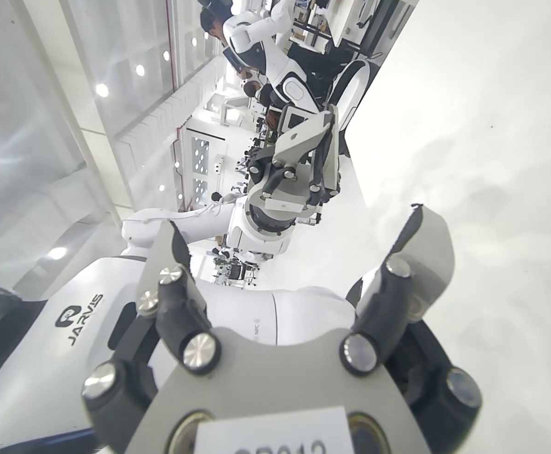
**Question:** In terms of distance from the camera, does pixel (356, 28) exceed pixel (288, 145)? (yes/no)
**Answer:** yes

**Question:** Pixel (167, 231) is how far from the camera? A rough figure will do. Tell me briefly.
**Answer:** Depth: 0.11 m.

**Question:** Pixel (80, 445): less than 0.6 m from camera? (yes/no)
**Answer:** yes

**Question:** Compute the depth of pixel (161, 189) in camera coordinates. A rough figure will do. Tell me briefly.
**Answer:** Roughly 5.74 m.

